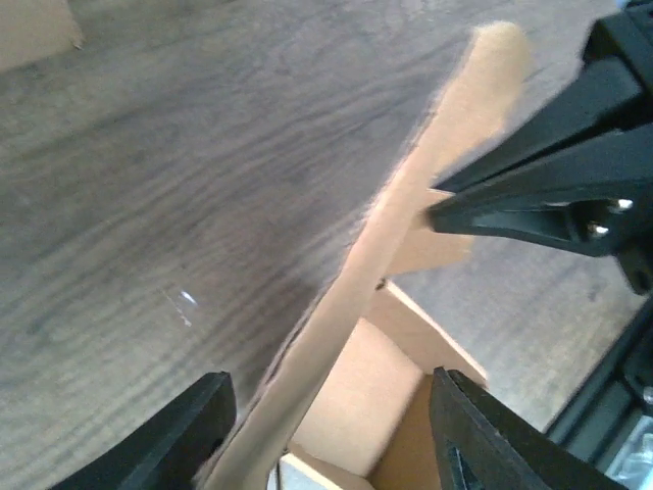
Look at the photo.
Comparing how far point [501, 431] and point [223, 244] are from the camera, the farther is point [223, 244].
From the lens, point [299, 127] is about 336 mm away.
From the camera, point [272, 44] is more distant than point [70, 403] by 101 mm.
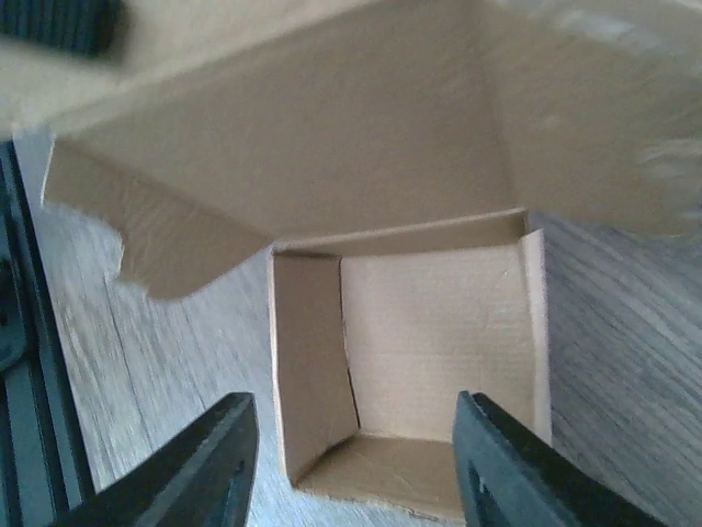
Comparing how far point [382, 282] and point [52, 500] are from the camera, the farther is point [52, 500].
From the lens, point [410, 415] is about 216 mm away.
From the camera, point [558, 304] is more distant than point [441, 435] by 40 mm.
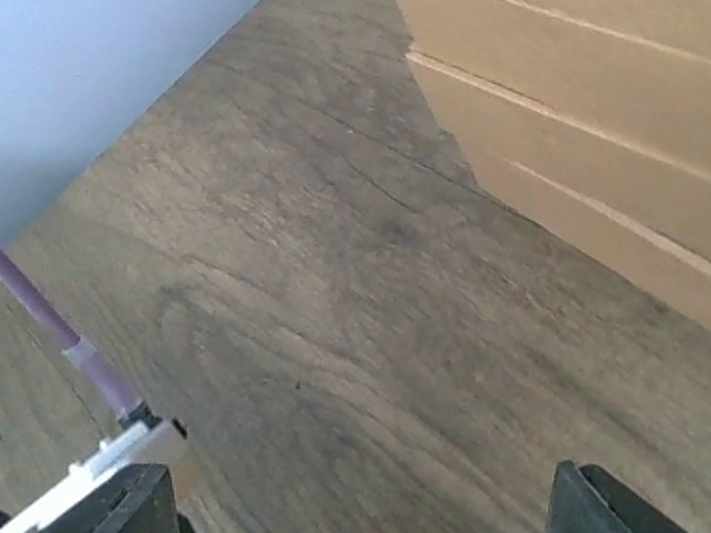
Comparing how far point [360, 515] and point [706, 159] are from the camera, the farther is point [360, 515].
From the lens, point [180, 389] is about 499 mm away.
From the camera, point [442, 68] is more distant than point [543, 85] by 54 mm.
